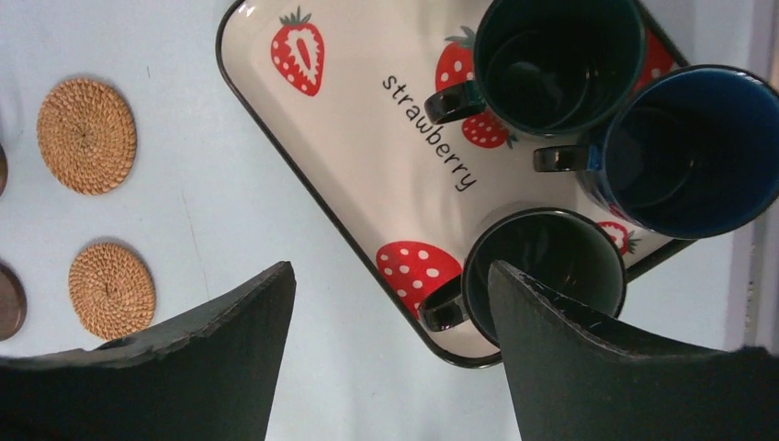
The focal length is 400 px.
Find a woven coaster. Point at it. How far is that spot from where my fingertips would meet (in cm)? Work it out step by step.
Where the fingertips would meet: pixel (391, 267), depth: about 14.9 cm
Woven coaster: pixel (84, 118), depth: about 36.5 cm
Forward = object depth - fingertip depth = 36.5 - 14.9 = 21.6 cm
Right of the fingertips: about -28.7 cm
Down from the fingertips: about -11.4 cm
Straight-line distance = sqrt(forward^2 + right^2 + down^2) = sqrt(21.6^2 + (-28.7)^2 + (-11.4)^2) = 37.7 cm
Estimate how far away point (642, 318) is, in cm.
30.2
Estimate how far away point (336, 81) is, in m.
0.32
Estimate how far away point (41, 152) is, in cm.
38.1
